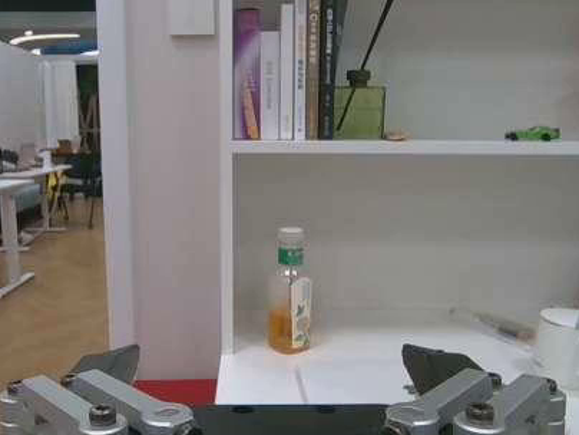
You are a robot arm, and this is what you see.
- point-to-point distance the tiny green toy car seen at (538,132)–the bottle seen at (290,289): 48.2 centimetres
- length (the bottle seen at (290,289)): 20.6 centimetres
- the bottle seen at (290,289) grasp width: 6.5 centimetres
